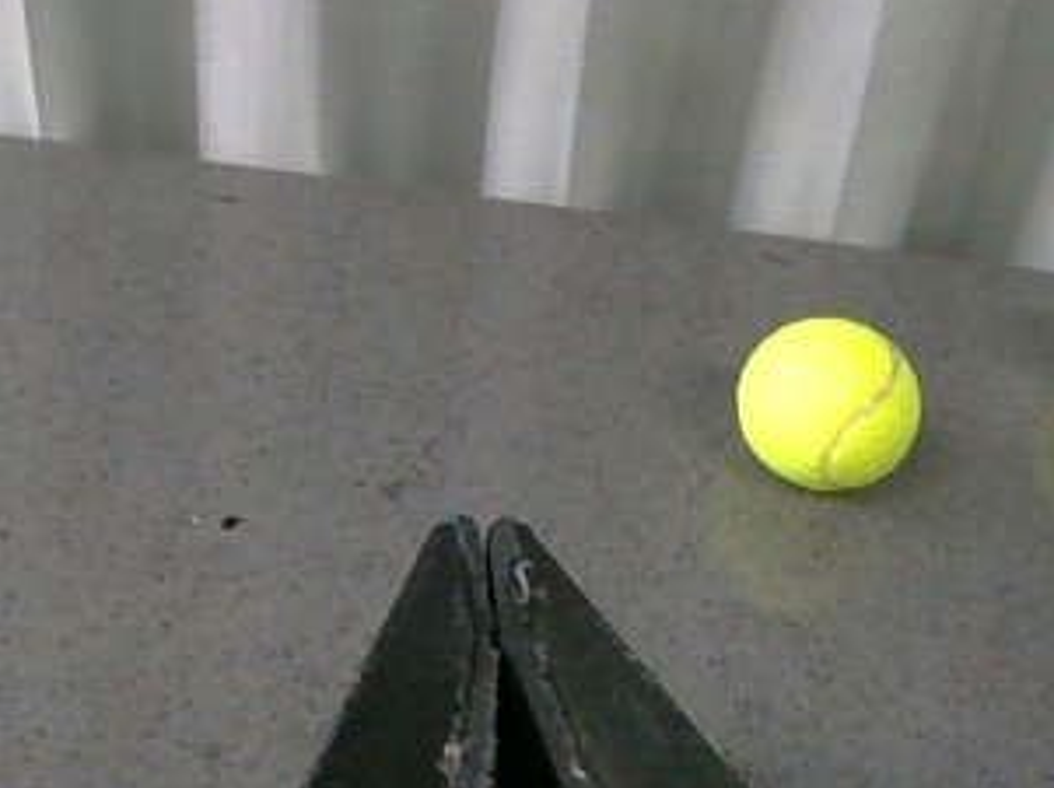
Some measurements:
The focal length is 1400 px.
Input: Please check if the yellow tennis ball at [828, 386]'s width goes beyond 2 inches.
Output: Yes.
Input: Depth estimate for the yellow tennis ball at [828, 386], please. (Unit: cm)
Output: It's 51.8 centimeters away.
